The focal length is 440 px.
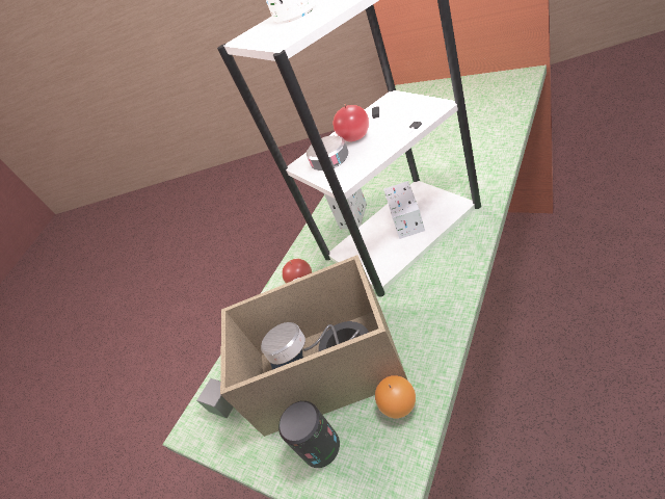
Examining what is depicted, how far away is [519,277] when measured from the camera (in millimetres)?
1721

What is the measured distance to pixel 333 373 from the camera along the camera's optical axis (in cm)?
76.8

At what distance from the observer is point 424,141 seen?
4.574ft

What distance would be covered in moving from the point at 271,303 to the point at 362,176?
31.5 centimetres

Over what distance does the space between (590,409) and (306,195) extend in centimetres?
182.3

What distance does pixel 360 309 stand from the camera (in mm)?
963

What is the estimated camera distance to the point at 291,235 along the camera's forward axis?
2.43 m

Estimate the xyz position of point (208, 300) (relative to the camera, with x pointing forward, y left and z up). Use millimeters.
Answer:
(2272, 642, -266)

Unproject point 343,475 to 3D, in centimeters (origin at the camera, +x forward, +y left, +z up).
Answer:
(75.0, -1.9, -38.6)

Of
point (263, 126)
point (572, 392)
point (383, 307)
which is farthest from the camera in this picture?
point (572, 392)

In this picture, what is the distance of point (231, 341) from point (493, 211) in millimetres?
684

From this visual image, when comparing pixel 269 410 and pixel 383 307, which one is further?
pixel 383 307

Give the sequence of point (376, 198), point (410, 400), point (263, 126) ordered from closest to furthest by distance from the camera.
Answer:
point (410, 400)
point (263, 126)
point (376, 198)

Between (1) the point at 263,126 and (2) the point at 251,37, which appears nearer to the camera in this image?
(2) the point at 251,37

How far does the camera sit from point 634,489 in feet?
3.73

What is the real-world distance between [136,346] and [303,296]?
1648 millimetres

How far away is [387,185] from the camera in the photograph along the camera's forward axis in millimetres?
1298

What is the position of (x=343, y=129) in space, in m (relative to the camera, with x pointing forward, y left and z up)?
(0.911, -0.023, 0.249)

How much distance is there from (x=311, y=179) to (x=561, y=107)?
6.825 ft

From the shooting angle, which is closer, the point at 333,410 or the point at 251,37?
the point at 251,37

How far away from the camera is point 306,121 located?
71.1 cm

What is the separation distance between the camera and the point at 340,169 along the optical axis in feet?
2.92

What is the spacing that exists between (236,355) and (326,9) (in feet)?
2.10
